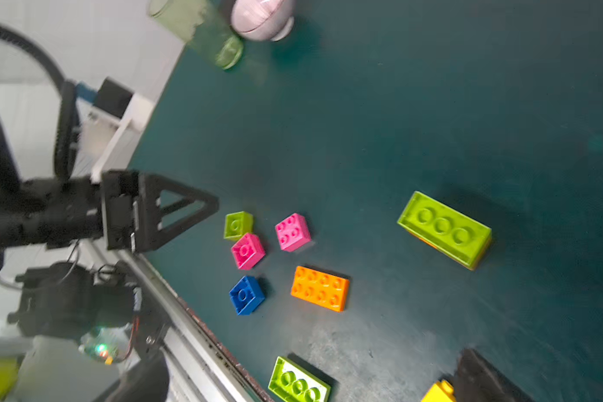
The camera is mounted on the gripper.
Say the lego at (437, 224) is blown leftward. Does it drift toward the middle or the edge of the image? the middle
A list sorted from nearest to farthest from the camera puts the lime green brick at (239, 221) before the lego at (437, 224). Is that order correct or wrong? wrong
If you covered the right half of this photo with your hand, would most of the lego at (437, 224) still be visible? no
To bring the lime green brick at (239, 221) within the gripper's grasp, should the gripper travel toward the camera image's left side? yes
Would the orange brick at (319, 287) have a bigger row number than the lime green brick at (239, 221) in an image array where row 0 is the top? yes
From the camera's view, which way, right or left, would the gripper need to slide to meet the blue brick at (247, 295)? left
